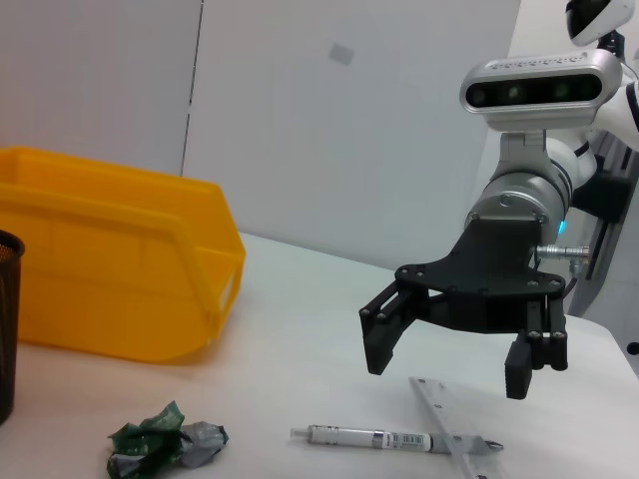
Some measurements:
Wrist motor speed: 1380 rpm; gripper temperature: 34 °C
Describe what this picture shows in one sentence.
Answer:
A robot arm with a black gripper and a camera mounted above it hovers over a white table holding a pen, a clear strip like a ruler, a crumpled green and silver wrapper, a yellow-orange bin and part of a black container.
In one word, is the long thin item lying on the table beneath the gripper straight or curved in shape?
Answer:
Straight
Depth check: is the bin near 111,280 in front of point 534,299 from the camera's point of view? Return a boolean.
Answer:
False
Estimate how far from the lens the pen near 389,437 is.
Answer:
Approx. 40.7 cm
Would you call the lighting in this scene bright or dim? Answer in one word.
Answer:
Bright
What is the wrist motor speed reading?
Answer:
The wrist motor speed is 1380 rpm.
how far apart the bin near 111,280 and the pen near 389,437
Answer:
Approx. 22.2 cm
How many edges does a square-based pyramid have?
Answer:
Eight edges
